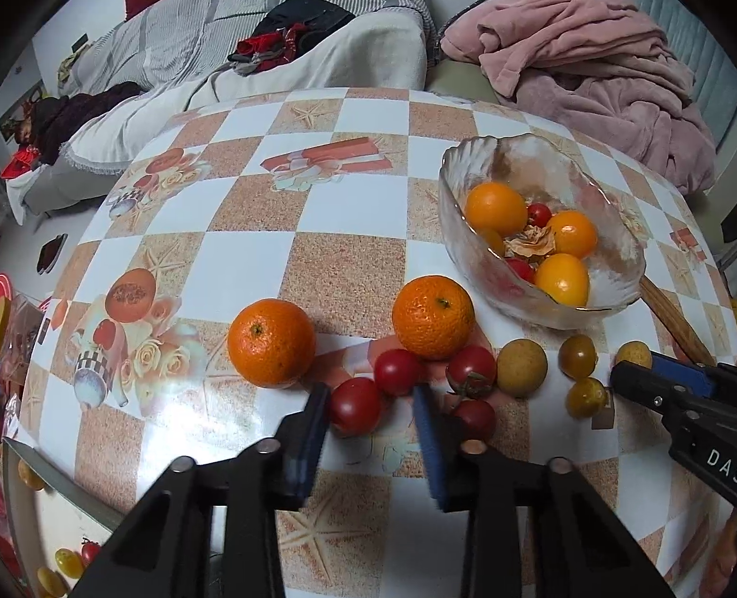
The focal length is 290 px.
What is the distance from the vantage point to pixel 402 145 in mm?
219

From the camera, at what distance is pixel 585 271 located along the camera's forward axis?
119 mm

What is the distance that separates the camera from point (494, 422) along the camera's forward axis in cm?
10.7

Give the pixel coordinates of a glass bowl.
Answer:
(464, 170)

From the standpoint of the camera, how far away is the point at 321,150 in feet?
0.710

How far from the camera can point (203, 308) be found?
0.482ft

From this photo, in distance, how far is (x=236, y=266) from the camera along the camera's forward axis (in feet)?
0.526

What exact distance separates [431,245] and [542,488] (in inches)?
5.45

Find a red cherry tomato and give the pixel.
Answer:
[354, 404]

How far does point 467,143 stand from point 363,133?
4.69 inches

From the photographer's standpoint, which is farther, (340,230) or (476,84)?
(476,84)

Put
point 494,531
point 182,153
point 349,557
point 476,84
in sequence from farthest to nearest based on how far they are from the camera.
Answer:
1. point 476,84
2. point 182,153
3. point 349,557
4. point 494,531

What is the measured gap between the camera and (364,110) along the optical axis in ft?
0.800

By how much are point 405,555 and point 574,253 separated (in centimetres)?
17.8

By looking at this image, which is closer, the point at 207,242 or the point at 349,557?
the point at 349,557

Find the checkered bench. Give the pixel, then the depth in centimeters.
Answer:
(321, 256), 16.3 centimeters

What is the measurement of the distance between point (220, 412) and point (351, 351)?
0.234 feet

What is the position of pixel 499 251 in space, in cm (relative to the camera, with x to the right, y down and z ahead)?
(6.8, -2.6, 14.2)

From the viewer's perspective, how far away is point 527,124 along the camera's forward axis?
0.245 m

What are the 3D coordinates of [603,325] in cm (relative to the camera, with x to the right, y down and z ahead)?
(14.9, 1.4, 14.2)
